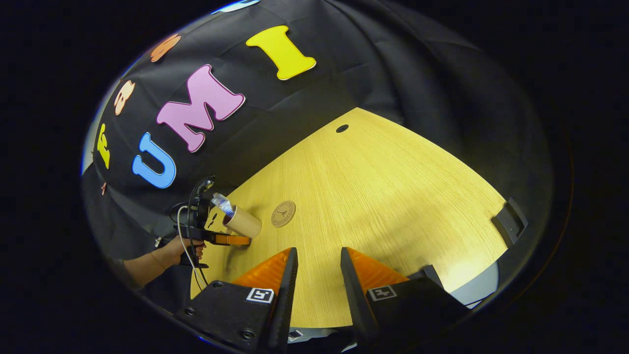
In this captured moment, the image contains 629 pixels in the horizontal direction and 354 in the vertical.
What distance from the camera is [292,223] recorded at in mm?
377

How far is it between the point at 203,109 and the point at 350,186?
2.157 feet

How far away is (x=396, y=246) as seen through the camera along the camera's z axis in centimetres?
20.3

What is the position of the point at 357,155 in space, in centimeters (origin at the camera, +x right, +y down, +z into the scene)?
(11.6, -8.2, 41.9)

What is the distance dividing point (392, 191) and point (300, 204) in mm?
237

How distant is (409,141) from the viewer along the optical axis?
1.091 ft

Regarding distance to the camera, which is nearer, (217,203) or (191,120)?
(217,203)

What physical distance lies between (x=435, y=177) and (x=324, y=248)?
259mm

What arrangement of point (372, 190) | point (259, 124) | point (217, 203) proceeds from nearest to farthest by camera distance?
1. point (372, 190)
2. point (217, 203)
3. point (259, 124)

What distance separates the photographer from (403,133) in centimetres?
36.3

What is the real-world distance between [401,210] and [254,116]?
64.0 cm

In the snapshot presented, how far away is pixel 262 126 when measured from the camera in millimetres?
621

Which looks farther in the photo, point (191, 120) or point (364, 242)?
point (191, 120)

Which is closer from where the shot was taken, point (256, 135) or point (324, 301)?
point (324, 301)

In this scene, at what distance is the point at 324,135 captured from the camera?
0.626 m

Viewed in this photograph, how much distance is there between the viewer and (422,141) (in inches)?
12.02

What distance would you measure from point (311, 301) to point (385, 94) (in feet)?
2.710

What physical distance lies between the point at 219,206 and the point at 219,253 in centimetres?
29.5

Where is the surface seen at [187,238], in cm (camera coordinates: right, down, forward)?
(-29.1, 14.6, 25.1)

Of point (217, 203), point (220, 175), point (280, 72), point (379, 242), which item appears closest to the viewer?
point (379, 242)

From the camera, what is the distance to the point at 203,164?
0.650m

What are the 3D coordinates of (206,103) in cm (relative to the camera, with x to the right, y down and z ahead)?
(-44.7, -36.2, 46.0)

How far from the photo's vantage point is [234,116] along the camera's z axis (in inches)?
21.60
